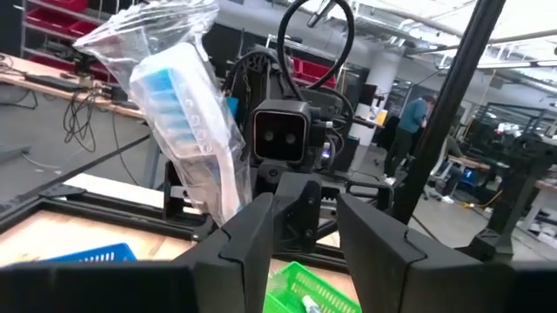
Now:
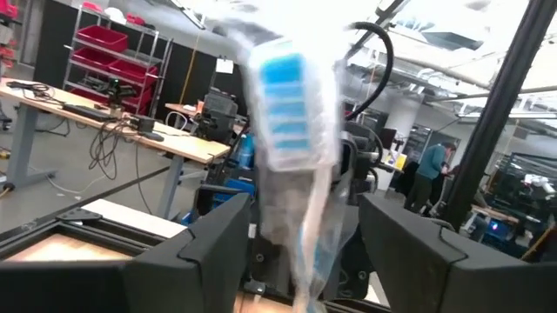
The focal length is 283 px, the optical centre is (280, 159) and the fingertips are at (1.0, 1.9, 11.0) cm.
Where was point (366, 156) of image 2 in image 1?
[322, 126]
